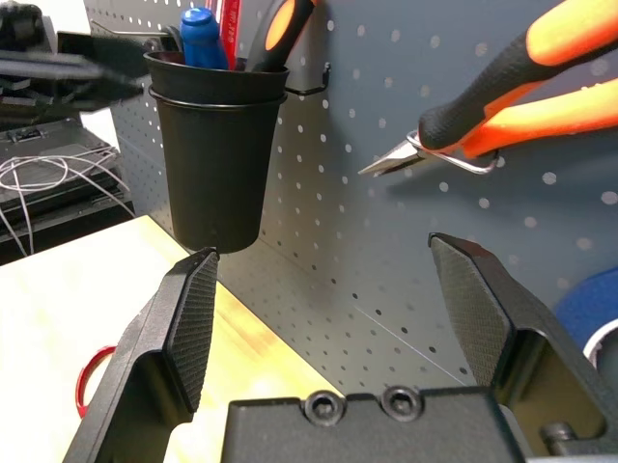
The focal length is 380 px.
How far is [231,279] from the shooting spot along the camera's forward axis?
1.491ft

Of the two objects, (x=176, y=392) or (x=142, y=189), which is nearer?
(x=176, y=392)

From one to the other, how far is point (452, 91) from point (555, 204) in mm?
71

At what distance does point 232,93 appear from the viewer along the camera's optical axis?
18.9 centimetres

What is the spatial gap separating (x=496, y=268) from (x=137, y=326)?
0.290 feet

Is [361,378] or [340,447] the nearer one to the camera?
[340,447]

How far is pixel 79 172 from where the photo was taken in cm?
76.4

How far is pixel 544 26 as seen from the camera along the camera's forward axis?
9.8 centimetres

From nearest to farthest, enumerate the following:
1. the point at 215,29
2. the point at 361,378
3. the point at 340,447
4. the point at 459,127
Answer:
1. the point at 340,447
2. the point at 459,127
3. the point at 215,29
4. the point at 361,378

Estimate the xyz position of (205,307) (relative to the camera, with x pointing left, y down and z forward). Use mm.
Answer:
(29, 22, 110)

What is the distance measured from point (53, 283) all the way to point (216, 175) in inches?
14.89

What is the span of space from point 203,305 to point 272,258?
0.846 ft

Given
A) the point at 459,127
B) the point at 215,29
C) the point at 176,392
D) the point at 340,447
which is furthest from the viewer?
the point at 215,29

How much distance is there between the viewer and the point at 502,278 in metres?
0.092

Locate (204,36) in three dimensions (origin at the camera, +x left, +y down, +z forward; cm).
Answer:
(5.4, -10.6, 20.5)

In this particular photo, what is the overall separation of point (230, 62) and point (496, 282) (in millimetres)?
201

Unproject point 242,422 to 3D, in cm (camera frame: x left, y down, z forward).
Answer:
(1.0, 3.1, 6.0)

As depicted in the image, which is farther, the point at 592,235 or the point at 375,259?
the point at 375,259

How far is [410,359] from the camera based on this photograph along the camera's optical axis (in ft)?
0.914

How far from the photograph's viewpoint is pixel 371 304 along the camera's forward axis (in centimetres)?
28.7

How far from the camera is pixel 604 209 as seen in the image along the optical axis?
15.7cm

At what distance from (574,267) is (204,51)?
0.219 meters

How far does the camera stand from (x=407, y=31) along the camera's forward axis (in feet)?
0.620
